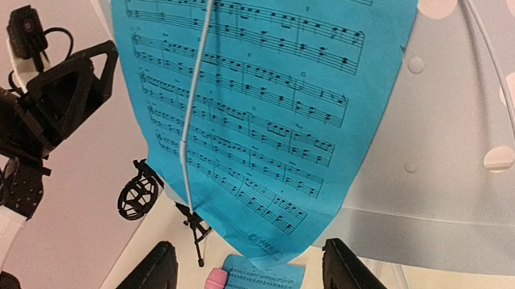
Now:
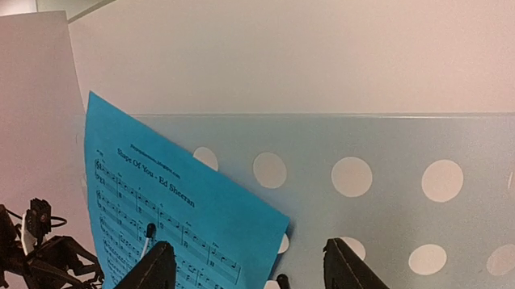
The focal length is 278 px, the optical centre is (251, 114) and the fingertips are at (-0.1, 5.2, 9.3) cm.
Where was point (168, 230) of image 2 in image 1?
out of view
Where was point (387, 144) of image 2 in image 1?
out of view
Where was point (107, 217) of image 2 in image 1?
[141, 25]
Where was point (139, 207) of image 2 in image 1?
out of view
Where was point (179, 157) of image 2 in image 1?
out of view
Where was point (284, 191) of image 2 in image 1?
out of view
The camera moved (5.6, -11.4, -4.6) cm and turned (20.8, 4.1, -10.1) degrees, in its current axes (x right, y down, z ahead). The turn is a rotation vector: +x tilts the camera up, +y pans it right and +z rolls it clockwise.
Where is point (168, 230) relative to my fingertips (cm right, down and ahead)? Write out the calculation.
Match in image 1: out of view, so can't triangulate
Depth by eye ~ 19.5 cm
Right of the camera ~ -6.4 cm
Down from the camera ~ 8.9 cm
Offset = (right, down, depth) - fingertips = (-6.4, 8.9, 19.5) - (-0.1, 5.2, 9.3) = (-6.3, 3.7, 10.2) cm
Between the fingers? no
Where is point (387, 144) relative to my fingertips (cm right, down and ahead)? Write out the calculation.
Match in image 1: out of view, so can't triangulate
Depth by eye ~ 11.2 cm
Right of the camera ~ 6.0 cm
Down from the camera ~ 1.3 cm
Offset = (right, down, depth) - fingertips = (6.0, 1.3, 11.2) - (-0.1, 5.2, 9.3) = (6.1, -3.9, 1.9) cm
Between the fingers? no
